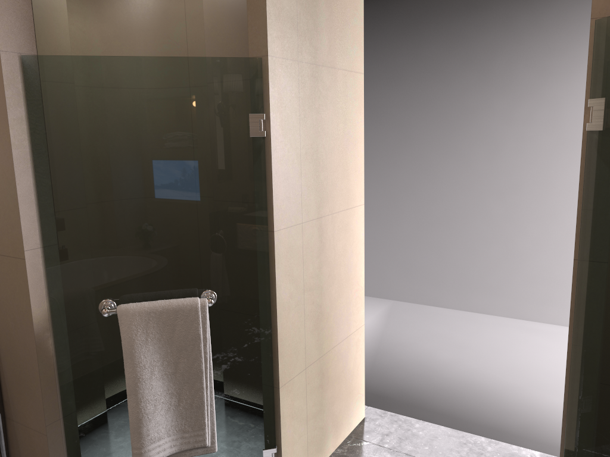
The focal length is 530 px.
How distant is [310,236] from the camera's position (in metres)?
2.21

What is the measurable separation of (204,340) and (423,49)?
10.9 feet

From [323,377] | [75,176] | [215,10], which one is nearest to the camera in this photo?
[323,377]

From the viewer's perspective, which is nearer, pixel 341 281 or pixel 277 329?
pixel 277 329

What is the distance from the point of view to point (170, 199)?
16.8 feet

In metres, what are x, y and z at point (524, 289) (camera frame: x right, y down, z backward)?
(1.75, 0.49, -4.21)

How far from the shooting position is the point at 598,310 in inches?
152

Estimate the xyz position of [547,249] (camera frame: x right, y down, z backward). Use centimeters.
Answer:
(187, 16, -407)

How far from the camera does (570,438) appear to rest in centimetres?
374

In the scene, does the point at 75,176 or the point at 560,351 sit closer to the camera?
the point at 560,351

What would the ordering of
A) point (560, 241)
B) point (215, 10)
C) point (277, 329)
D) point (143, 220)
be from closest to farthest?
1. point (277, 329)
2. point (215, 10)
3. point (560, 241)
4. point (143, 220)

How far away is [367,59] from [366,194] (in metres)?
1.18

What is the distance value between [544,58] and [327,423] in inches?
120

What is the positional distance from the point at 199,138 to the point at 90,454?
2.98 metres

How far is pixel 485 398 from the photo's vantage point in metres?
3.04

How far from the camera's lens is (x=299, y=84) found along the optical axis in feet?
6.73

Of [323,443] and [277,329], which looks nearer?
[277,329]

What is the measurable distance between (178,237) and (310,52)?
3.35 metres

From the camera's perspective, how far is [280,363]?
2.08 meters

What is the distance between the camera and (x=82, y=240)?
4528 millimetres

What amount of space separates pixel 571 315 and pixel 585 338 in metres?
2.77

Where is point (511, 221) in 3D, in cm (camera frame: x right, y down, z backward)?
(163, -6, -417)

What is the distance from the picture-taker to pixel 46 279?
5.94 feet
